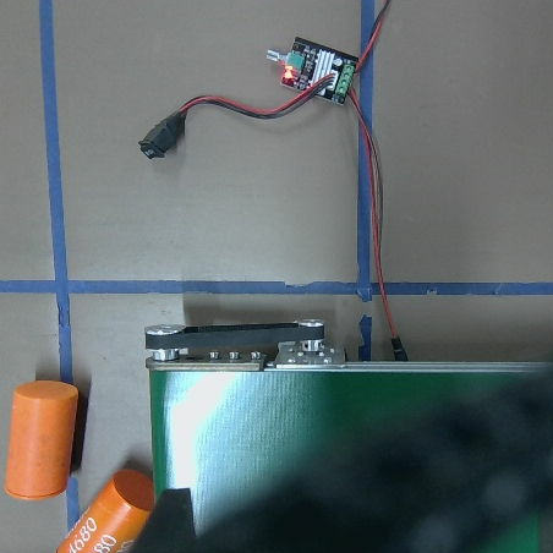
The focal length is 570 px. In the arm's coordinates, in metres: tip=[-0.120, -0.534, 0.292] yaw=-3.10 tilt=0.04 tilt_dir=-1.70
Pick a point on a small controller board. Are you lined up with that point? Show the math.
Small controller board: at (308, 63)
Spot straight below the gripper: (332, 337)
Offset right in the picture ≈ -0.013 m
Offset up in the picture ≈ 0.209 m
Picture right, in the arm's axes = (cos(yaw), sin(yaw)) = (cos(-3.10), sin(-3.10)) = (-0.999, -0.042)
Picture up, in the arm's axes = (-sin(yaw), cos(yaw)) = (0.042, -0.999)
Move = offset right × picture right + offset up × picture up = -0.013 × (-0.999, -0.042) + 0.209 × (0.042, -0.999) = (0.022, -0.208) m
Target = tip + move = (-0.120, -0.534) + (0.022, -0.208) = (-0.098, -0.742) m
Length of the move = √(0.022² + (-0.208)²) = 0.209 m
Lined up (within 0.02 m)? 0.209 ≥ 0.02, so no
